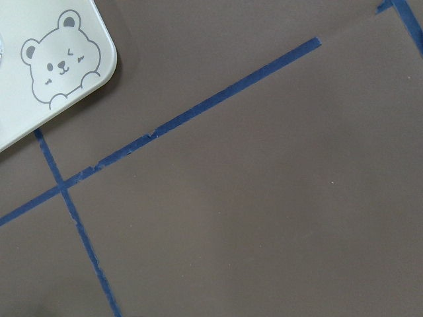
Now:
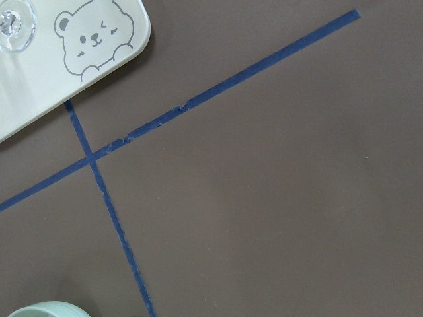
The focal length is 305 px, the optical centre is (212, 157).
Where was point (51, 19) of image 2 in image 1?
[18, 46]
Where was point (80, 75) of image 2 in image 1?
[48, 103]
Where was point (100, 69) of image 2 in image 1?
[68, 97]
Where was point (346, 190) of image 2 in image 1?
[313, 215]
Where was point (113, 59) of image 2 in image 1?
[81, 86]
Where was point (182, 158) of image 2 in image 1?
[153, 186]
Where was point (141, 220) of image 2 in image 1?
[114, 249]
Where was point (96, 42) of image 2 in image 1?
[64, 70]
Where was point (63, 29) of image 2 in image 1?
[29, 57]
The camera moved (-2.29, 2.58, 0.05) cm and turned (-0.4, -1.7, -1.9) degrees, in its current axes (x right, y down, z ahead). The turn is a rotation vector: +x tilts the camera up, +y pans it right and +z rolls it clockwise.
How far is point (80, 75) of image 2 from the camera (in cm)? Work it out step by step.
Match in image 1: (48, 103)
Lens distortion: small
Without the rotation = (48, 103) rotated by (0.4, 1.7, 1.9) degrees = (61, 96)
Disparity in y = 96 - 75 = 21 px
Pixels from centre = 96 - 157 = -61 px
Depth = (focal length * move down - pixels from centre * move ahead) / disparity = (305 * 2.58 - (-61) * 0.05) / 21 = (786.9 - (-3.05)) / 21 = 789.95 / 21 = 37.6 cm
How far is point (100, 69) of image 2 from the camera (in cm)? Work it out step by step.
Match in image 1: (68, 97)
Lens distortion: small
Without the rotation = (68, 97) rotated by (0.4, 1.7, 1.9) degrees = (81, 91)
Disparity in y = 91 - 69 = 22 px
Pixels from centre = 91 - 157 = -66 px
Depth = (focal length * move down - pixels from centre * move ahead) / disparity = (305 * 2.58 - (-66) * 0.05) / 22 = (786.9 - (-3.3)) / 22 = 790.2 / 22 = 35.9 cm
